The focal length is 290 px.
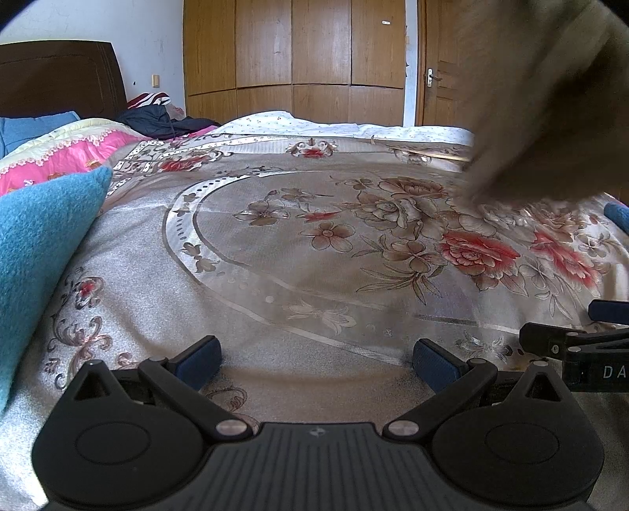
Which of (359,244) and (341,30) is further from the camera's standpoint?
(341,30)

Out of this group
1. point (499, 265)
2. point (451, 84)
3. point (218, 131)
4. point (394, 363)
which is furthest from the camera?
point (451, 84)

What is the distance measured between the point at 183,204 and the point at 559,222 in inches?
17.30

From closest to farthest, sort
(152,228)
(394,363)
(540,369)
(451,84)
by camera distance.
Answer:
(540,369), (394,363), (152,228), (451,84)

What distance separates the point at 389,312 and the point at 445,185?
29.0 centimetres

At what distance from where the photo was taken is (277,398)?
118 millimetres

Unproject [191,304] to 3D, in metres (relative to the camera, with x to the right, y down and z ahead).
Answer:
(-0.072, 0.019, 0.157)

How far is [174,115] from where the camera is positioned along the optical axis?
4.216 ft

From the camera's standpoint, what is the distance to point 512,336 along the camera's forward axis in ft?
0.47

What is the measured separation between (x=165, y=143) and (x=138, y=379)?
2.323ft

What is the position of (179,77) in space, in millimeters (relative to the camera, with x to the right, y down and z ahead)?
(-950, -1343, 1517)

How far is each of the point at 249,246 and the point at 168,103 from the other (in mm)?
1483

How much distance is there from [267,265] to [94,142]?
0.67m

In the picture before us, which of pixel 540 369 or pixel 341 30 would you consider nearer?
pixel 540 369

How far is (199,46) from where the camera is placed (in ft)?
4.77

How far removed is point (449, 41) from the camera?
176.2 cm

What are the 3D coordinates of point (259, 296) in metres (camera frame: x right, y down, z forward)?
(-0.033, 0.014, 0.166)

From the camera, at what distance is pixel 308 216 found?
0.809ft

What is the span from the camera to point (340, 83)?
167.8cm

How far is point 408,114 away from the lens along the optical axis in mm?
1988

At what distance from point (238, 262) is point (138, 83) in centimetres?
164.3

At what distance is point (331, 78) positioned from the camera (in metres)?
1.66
